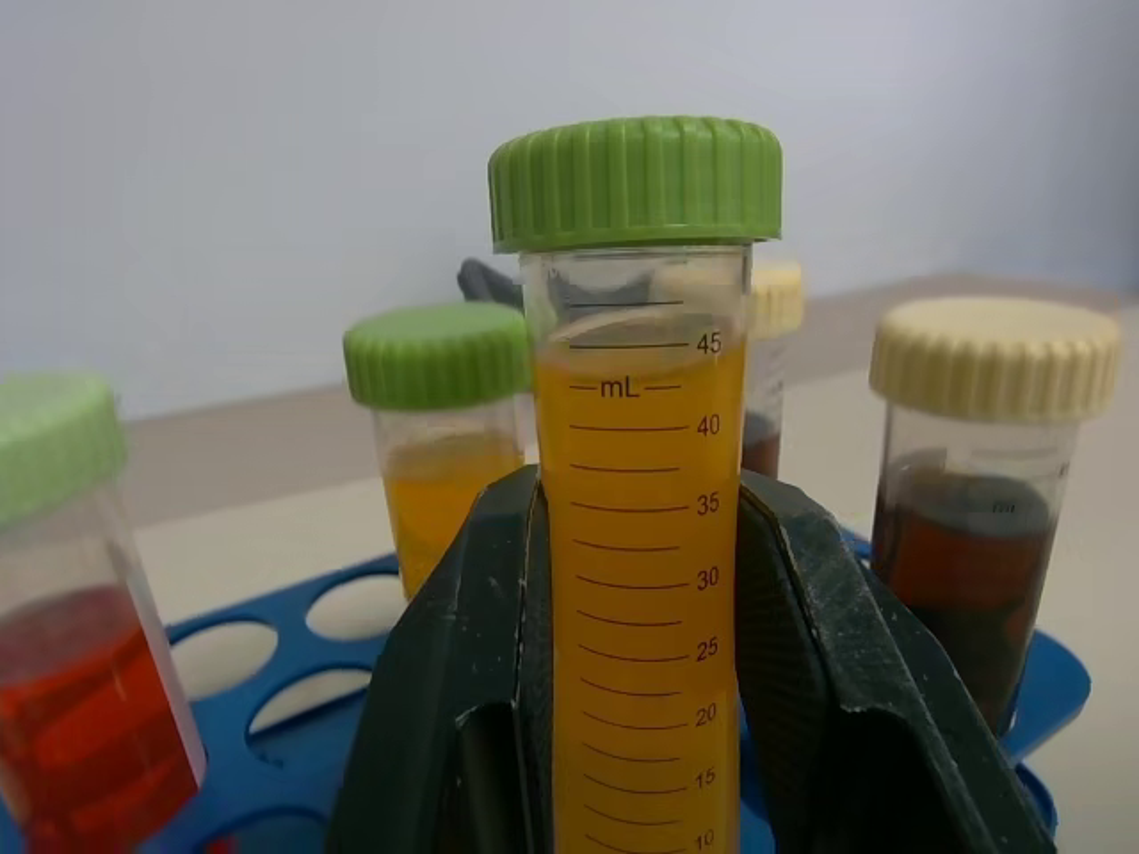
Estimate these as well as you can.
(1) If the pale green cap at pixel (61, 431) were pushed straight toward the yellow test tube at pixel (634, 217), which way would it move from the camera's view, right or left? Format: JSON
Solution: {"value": "right"}
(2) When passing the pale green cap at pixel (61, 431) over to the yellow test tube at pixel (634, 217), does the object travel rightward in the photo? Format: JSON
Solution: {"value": "yes"}
